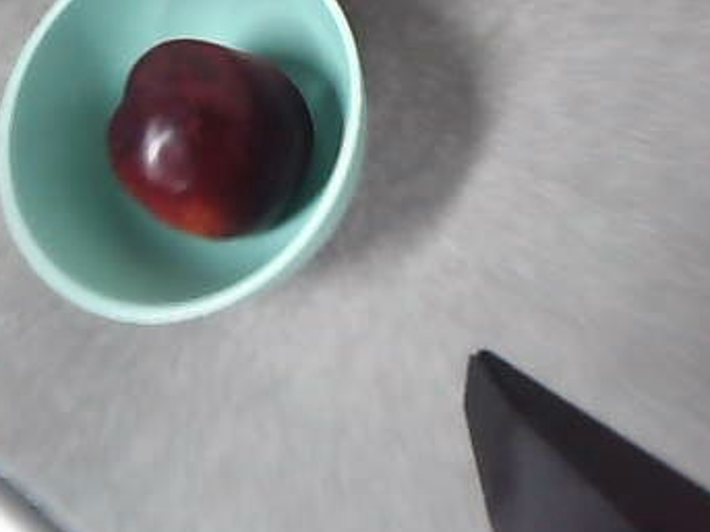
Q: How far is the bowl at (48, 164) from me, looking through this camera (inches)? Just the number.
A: 12.4
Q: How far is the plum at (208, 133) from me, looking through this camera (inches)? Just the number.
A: 10.4
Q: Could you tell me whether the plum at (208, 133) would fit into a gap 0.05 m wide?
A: No
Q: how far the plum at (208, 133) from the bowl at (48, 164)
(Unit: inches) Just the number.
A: 3.0
